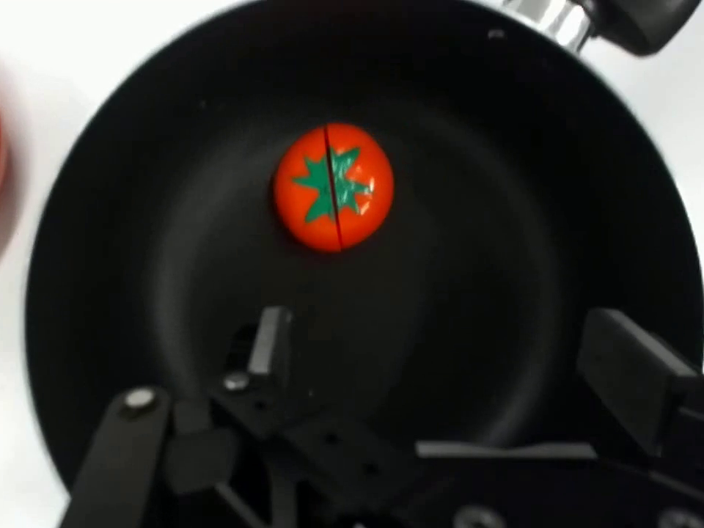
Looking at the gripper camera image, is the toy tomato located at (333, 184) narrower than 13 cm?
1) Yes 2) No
1

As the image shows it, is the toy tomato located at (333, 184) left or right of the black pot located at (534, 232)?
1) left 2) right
1

